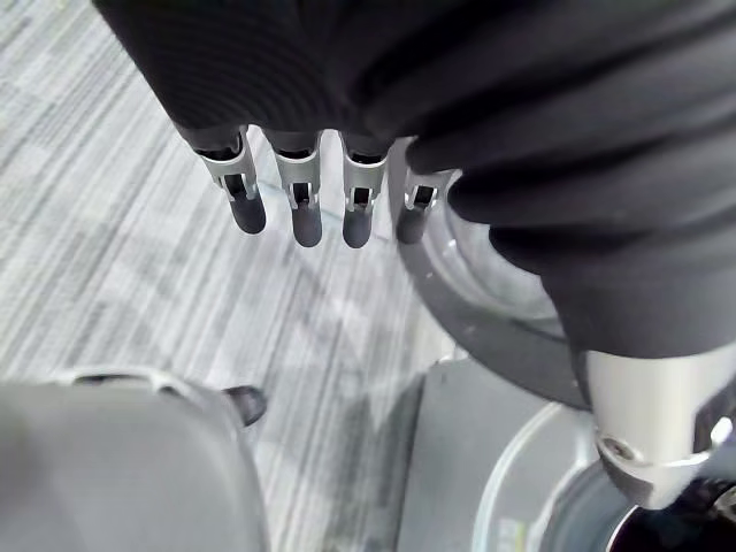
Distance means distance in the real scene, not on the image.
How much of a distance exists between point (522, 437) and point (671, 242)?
0.415 m

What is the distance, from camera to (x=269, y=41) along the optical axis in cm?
6.4

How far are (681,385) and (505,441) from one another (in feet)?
1.206

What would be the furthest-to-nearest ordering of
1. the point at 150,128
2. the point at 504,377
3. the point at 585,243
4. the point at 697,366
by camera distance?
the point at 150,128
the point at 504,377
the point at 697,366
the point at 585,243

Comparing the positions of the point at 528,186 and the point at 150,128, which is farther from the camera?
the point at 150,128

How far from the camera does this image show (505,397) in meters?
0.466

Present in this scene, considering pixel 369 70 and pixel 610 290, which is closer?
pixel 369 70

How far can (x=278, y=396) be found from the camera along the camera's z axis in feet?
1.916

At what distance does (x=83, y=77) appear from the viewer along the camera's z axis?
1.992 feet

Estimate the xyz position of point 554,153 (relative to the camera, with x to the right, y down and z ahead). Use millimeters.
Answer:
(37, -28, 72)

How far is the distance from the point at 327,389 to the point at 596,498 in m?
0.414

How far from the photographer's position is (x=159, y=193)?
60.0 centimetres

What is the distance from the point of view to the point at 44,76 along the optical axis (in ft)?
1.907

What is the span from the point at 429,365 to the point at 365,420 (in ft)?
0.586

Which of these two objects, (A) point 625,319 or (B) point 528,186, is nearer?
(B) point 528,186

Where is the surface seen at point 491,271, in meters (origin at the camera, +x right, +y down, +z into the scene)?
(0.126, -0.017, 0.380)

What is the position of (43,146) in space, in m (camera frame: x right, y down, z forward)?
(-0.535, -0.226, 0.550)

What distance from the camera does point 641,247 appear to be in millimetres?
81

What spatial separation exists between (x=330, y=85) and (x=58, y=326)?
62.0 cm

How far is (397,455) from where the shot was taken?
64.1 centimetres

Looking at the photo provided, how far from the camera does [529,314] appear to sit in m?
0.367

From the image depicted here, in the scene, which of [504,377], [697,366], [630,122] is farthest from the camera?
[504,377]

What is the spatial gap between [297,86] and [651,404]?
6.17 inches
